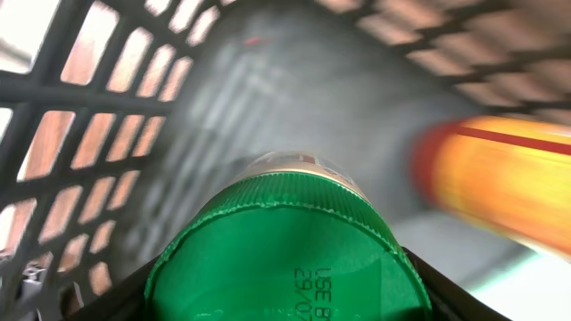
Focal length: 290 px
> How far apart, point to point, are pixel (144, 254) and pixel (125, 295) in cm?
14.9
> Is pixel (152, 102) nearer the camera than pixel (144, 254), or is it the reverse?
pixel (152, 102)
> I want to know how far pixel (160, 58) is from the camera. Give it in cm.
13.6
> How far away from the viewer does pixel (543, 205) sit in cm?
11.9
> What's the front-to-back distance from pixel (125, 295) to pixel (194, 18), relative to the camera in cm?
8.1
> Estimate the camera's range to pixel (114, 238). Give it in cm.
18.2
